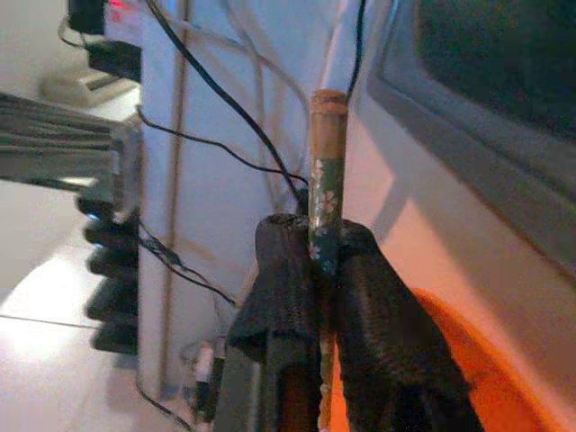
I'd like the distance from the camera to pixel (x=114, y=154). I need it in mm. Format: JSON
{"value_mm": 401}
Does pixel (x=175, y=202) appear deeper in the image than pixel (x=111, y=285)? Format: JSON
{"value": false}
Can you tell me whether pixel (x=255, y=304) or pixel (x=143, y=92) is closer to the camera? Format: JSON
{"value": "pixel (x=255, y=304)"}
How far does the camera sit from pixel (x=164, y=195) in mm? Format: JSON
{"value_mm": 469}
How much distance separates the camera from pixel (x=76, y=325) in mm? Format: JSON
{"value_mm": 809}
